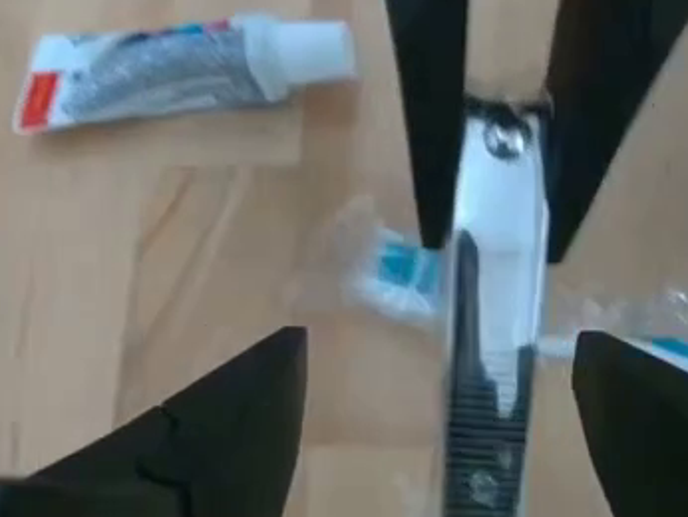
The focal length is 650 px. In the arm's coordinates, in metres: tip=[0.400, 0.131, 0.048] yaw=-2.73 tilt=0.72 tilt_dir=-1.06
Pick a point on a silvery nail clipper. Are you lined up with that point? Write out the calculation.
Silvery nail clipper: pixel (498, 247)
Going straight down, the gripper lands at: (454, 351)
Offset right in the image ≈ 0.007 m
Offset up in the image ≈ 0.013 m
Image right, in the arm's axes = (cos(yaw), sin(yaw)) = (cos(-2.73), sin(-2.73)) = (-0.916, -0.400)
Image up, in the arm's axes = (-sin(yaw), cos(yaw)) = (0.400, -0.916)
Move = offset right × image right + offset up × image up = 0.007 × (-0.916, -0.400) + 0.013 × (0.400, -0.916) = (-0.001, -0.015) m
New position = tip + move = (0.400, 0.131) + (-0.001, -0.015) = (0.399, 0.116) m
Length of the move = √((-0.001)² + (-0.015)²) = 0.015 m
Lined up (within 0.02 m)? 0.015 < 0.02, so yes
